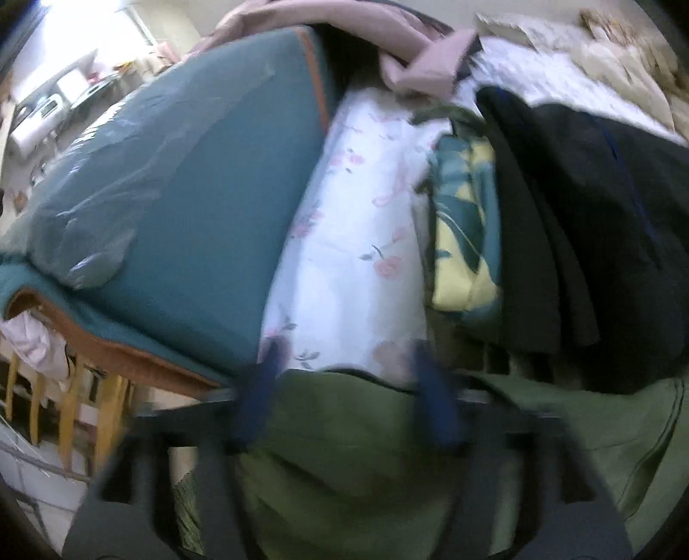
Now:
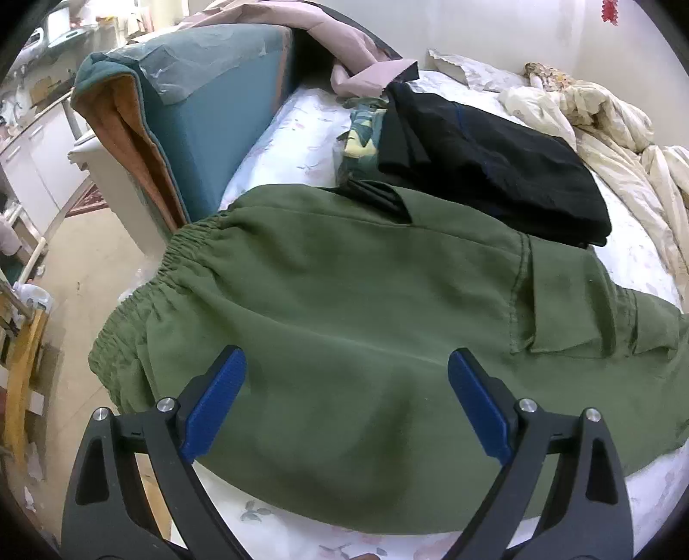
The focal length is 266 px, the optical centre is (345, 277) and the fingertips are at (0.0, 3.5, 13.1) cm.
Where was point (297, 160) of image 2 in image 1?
[360, 240]
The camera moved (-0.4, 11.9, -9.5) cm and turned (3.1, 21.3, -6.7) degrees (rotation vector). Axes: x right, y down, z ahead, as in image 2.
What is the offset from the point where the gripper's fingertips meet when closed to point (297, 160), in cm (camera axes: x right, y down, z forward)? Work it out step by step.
In image 1: (360, 240)
Lens distortion: too large to triangulate
Depth by eye ≈ 29.4 cm
Right of the camera ≈ -5.8 cm
Down from the camera ≈ -14.0 cm
Offset = (right, down, depth) − fingertips = (-5.8, -14.0, 29.4) − (0.0, 3.5, 13.1) = (-5.8, -17.5, 16.3) cm
Between the fingers? no
